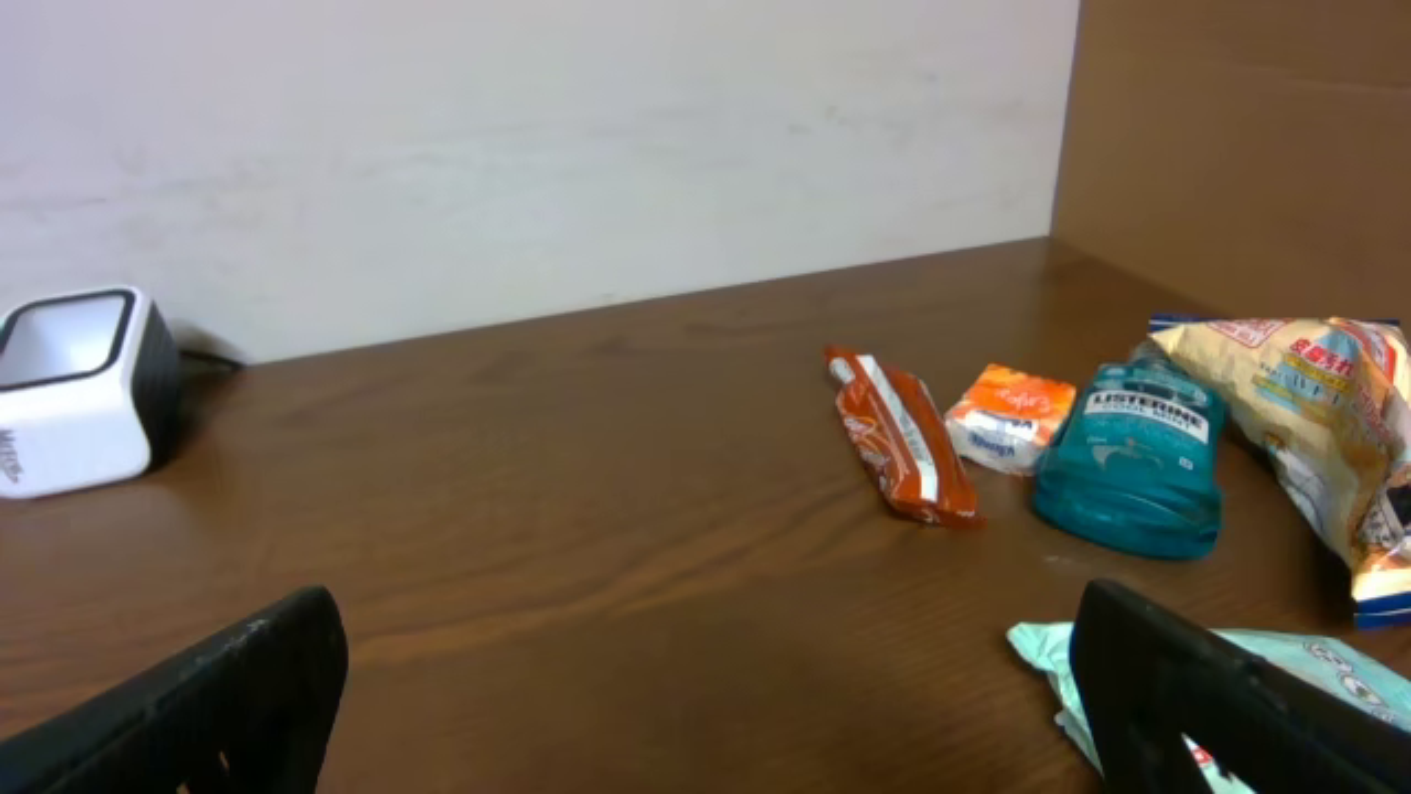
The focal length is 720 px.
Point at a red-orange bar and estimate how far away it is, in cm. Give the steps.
Location: (900, 435)
Edges: (861, 458), (940, 418)
Apparent span = sqrt((940 - 861)^2 + (458 - 418)^2) = 89 px
Actual span: about 5.0 cm
Depth = focal length * actual span / apparent span = 720 * 5.0 / 89 = 40.4 cm
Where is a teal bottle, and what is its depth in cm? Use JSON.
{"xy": [1132, 459], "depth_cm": 34.0}
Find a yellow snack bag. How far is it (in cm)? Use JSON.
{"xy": [1306, 411], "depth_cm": 35.6}
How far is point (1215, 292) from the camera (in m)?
0.555
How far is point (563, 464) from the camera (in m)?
0.430
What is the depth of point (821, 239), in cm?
66.0
